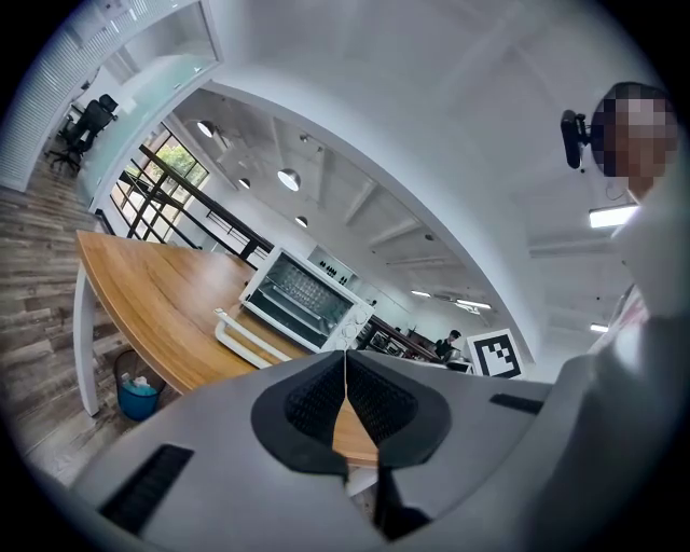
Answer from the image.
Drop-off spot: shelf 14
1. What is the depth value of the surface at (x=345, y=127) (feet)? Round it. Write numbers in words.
four feet
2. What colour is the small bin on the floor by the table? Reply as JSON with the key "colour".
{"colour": "blue"}
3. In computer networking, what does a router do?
Forwards data between networks
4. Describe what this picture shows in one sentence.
A gripper is held in front of a wooden table with a toaster oven on it, in a bright, open office-like room.
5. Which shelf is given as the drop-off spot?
The drop-off spot is shelf 14.
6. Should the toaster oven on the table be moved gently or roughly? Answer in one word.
Gently
